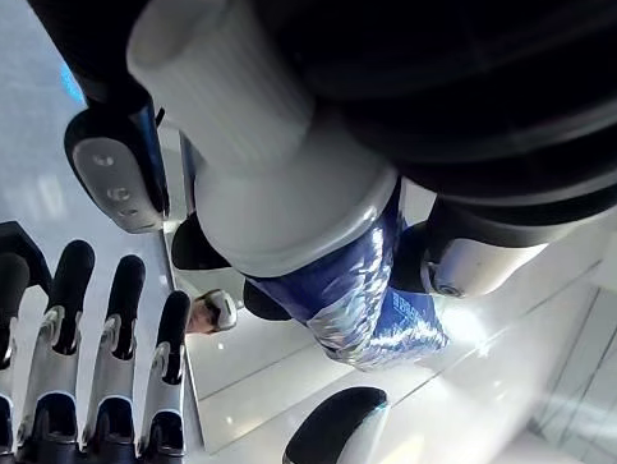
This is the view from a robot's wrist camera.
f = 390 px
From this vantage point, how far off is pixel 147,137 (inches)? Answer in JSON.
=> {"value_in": 3.7}
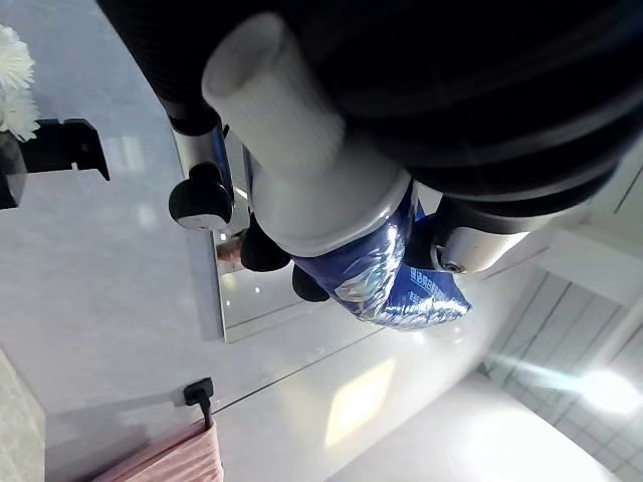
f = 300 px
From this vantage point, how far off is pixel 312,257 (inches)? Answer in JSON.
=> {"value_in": 3.2}
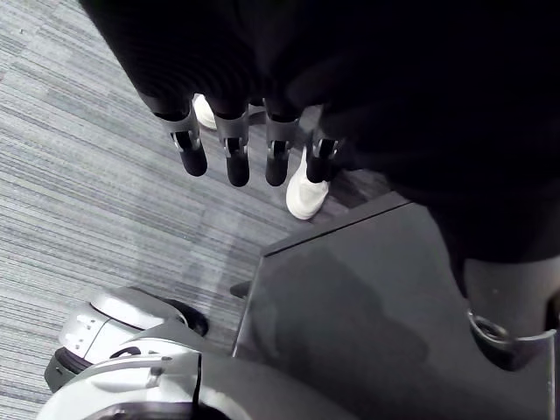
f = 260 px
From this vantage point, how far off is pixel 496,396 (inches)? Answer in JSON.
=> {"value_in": 4.0}
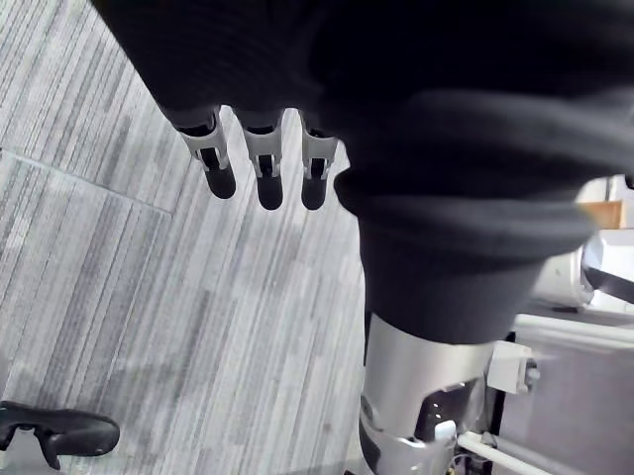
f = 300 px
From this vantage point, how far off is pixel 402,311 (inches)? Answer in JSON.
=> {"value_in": 3.3}
